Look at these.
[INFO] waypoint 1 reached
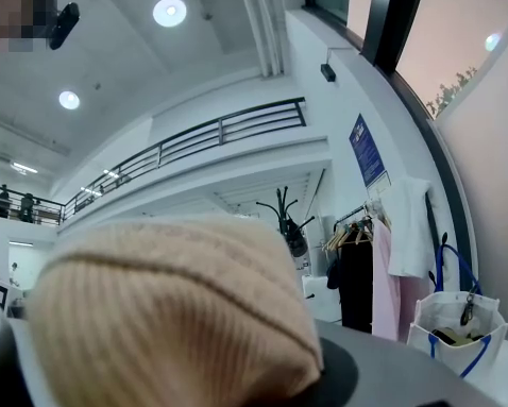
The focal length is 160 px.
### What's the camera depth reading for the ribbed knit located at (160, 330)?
0.04m.

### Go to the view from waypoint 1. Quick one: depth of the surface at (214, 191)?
2.99m.

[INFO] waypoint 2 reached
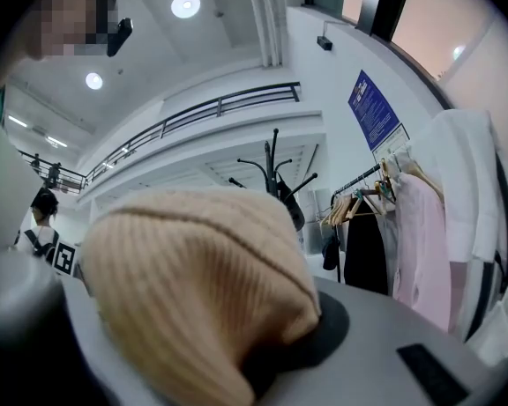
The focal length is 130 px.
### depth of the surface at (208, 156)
1.73m.

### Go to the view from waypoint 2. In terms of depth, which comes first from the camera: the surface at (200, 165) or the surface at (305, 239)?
The surface at (305, 239).

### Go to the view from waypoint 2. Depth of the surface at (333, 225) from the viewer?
0.65m.

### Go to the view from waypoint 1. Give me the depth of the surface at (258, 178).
2.15m.

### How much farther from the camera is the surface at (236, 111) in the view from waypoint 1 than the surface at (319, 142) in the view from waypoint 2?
1.15m.

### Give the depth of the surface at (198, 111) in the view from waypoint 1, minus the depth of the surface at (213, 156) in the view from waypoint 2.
1.33m.

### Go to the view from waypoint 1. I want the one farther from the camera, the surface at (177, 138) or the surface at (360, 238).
The surface at (177, 138).

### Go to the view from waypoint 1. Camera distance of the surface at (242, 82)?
3.10m.

